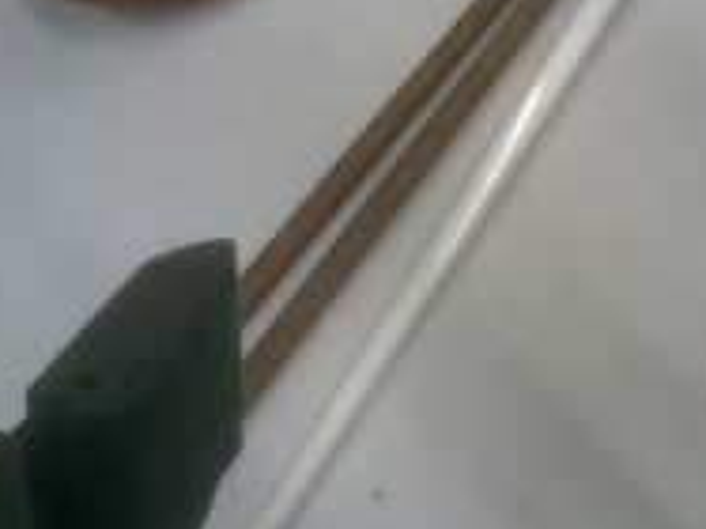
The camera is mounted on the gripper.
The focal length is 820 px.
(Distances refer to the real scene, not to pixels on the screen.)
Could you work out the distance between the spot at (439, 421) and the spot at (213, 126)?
84 mm.
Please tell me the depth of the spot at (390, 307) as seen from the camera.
173 mm.
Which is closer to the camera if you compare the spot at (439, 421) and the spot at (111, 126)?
The spot at (439, 421).
